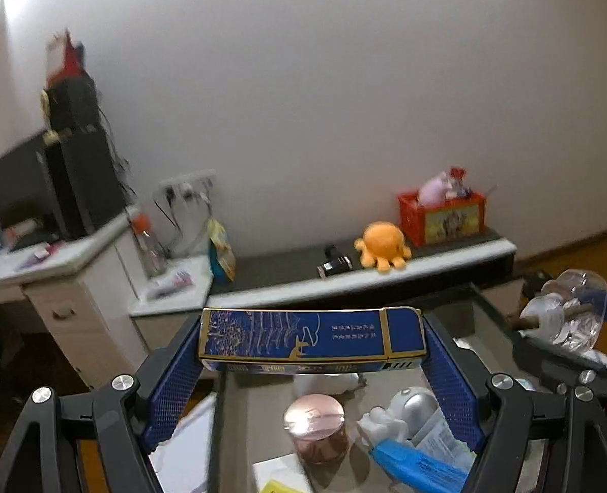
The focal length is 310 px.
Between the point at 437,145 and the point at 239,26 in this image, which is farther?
the point at 437,145

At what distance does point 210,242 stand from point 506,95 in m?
1.457

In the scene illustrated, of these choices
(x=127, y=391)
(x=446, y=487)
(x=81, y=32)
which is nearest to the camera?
(x=127, y=391)

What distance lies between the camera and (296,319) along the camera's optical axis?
0.100 metres

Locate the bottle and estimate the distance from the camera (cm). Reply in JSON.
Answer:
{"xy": [567, 314], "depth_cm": 10.6}

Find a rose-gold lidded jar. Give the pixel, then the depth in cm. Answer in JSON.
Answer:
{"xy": [317, 428], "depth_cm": 19.9}

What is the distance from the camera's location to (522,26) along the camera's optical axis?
37.92 inches

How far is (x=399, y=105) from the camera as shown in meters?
1.130

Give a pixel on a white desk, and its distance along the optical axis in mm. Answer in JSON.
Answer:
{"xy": [63, 270], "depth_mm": 726}

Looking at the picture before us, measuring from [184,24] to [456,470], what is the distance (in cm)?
139.1

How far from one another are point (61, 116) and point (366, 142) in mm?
1167

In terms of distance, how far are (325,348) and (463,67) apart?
143.3cm

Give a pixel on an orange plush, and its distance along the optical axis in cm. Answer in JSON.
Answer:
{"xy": [381, 248], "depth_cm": 104.8}

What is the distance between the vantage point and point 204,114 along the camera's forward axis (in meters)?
1.092

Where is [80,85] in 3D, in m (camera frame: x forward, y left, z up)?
(0.816, 0.820, 0.575)

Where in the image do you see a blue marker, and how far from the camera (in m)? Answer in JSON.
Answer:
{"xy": [419, 464], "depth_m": 0.155}

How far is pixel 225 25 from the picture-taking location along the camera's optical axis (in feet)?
3.124

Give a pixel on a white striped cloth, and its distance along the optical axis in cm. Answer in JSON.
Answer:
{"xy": [180, 464], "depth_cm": 22.2}

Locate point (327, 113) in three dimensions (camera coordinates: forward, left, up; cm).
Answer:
(112.8, -9.3, 51.0)

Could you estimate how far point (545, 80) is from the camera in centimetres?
107.7

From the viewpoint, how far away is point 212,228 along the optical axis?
1146 millimetres

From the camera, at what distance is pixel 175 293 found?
1062 millimetres

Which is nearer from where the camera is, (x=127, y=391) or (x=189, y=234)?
(x=127, y=391)
